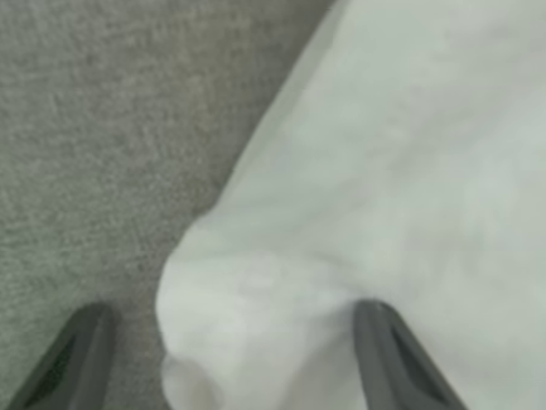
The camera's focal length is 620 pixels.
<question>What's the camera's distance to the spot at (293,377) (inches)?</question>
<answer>4 inches</answer>
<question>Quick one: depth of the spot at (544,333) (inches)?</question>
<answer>4 inches</answer>
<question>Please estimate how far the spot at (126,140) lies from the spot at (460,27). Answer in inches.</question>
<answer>2 inches</answer>
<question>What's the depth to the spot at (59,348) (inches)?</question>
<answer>3 inches</answer>
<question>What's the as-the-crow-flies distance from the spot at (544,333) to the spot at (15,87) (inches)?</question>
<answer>3 inches</answer>
